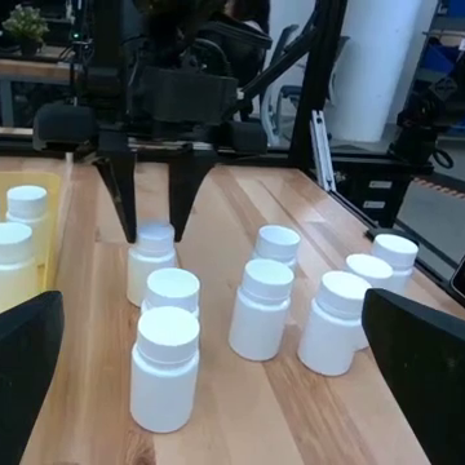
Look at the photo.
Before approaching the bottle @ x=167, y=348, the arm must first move one inch left and three inches down.
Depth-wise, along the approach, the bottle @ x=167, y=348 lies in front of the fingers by four inches.
